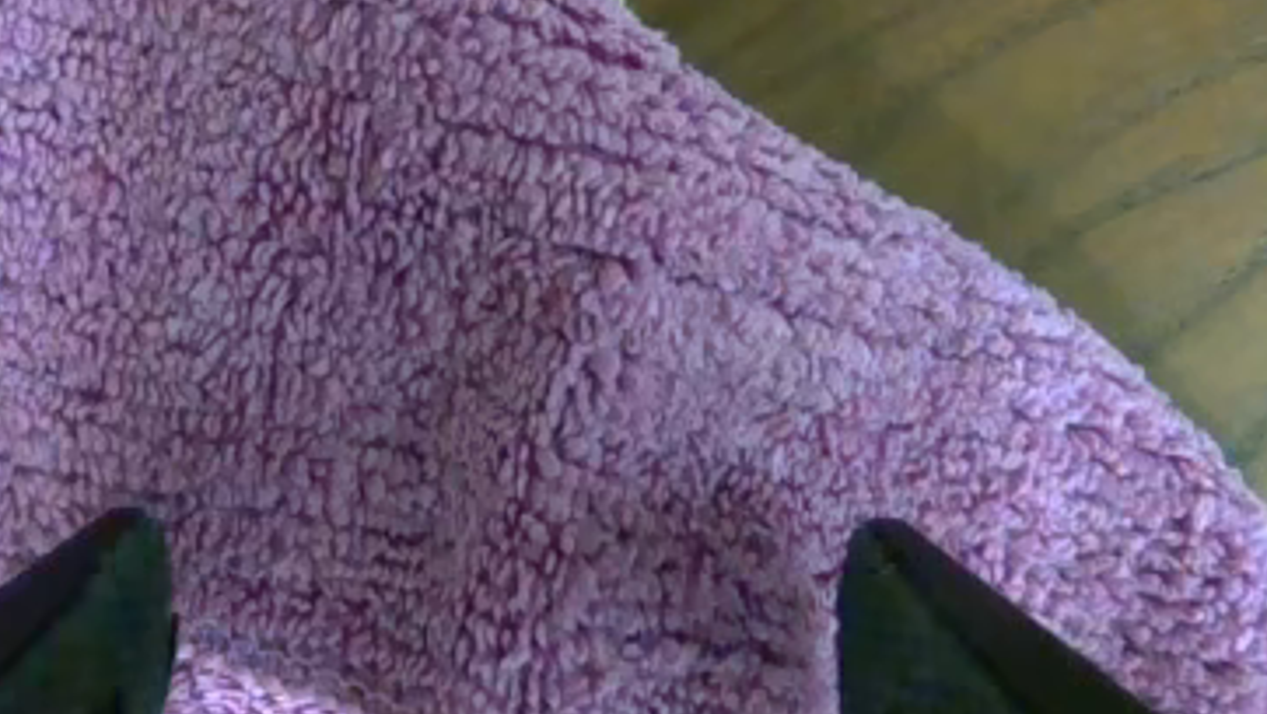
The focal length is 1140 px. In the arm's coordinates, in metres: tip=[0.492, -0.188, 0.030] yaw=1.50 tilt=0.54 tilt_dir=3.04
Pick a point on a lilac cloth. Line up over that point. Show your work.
Lilac cloth: at (36, 159)
Going straight down, the gripper lands at: (494, 607)
Error right in the picture ≈ -0.038 m
Error up in the picture ≈ 0.037 m
Picture right, in the arm's axes = (cos(yaw), sin(yaw)) = (cos(1.50), sin(1.50)) = (0.071, 0.997)
Picture up, in the arm's axes = (-sin(yaw), cos(yaw)) = (-0.997, 0.071)
Move = error right · picture right + error up · picture up = -0.038 · (0.071, 0.997) + 0.037 · (-0.997, 0.071) = (-0.040, -0.035) m
Goal = tip + move = (0.492, -0.188) + (-0.040, -0.035) = (0.452, -0.223) m
Length of the move = √((-0.040)² + (-0.035)²) = 0.053 m
Lined up before moving (within 0.02 m)? 0.053 ≥ 0.02, so no
